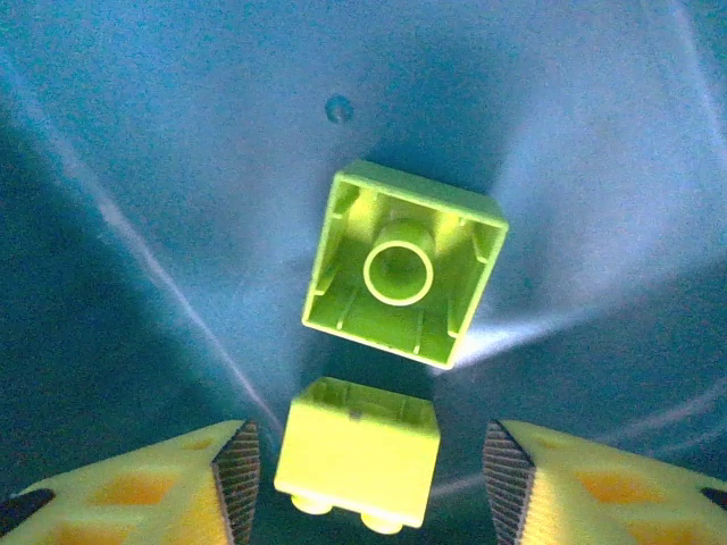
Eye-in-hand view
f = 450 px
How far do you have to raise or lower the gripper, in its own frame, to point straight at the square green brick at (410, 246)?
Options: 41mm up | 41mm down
41mm up
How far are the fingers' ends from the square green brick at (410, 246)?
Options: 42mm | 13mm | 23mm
42mm
